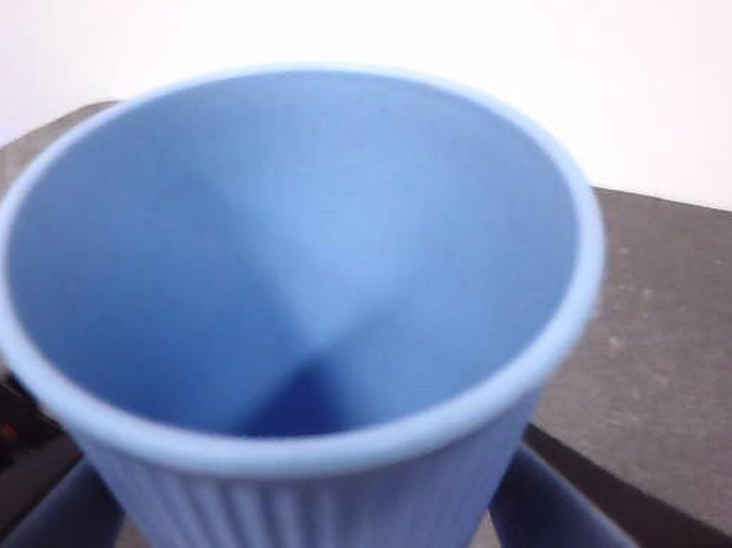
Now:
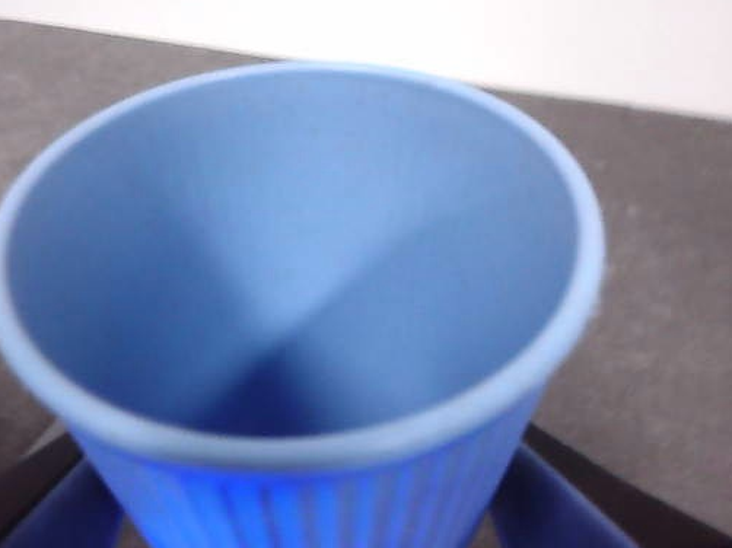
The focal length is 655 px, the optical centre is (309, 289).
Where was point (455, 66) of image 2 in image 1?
hidden
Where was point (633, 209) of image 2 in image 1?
[647, 291]
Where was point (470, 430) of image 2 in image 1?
on the gripper
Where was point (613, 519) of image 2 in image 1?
on the gripper
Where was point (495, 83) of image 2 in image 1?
hidden
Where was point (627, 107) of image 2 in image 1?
[656, 200]
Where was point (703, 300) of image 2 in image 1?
[698, 374]
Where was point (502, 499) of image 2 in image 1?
on the gripper
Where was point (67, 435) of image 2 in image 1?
on the gripper
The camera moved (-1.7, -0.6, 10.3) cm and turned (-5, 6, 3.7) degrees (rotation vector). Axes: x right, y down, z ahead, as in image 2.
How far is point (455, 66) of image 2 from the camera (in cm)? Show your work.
In image 1: hidden, so can't triangulate
Estimated depth ≈ 70.0 cm
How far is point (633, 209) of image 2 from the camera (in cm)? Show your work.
In image 1: (647, 291)
Lens distortion: small
With the camera's turn undone = (647, 291) rotated by (5, -6, -3.7) degrees = (563, 216)
Disparity in x = 563 − 633 = -70 px
Pixels from centre = 563 − 309 = 254 px
Depth = (focal length × move right − pixels from centre × move ahead) / disparity = (655 × (-1.7) − 254 × 10.3) / (-70) = (-1113.5 − 2616.2) / (-70) = -3729.7 / (-70) = 53.3 cm
